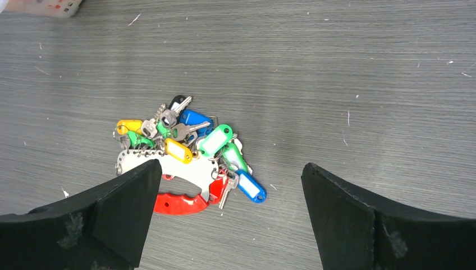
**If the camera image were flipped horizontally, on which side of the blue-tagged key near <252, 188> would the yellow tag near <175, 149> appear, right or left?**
right

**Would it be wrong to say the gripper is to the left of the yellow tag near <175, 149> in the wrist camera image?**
yes

